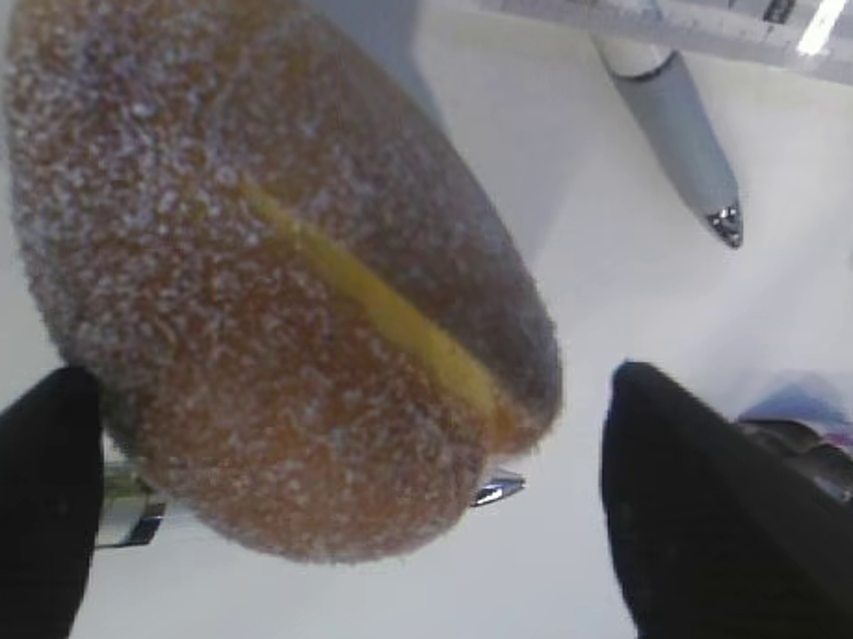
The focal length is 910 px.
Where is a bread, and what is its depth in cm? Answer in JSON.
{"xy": [272, 314], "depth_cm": 10.3}
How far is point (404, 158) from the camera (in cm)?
10.8
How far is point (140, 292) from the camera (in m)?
0.101
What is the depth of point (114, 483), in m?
0.191
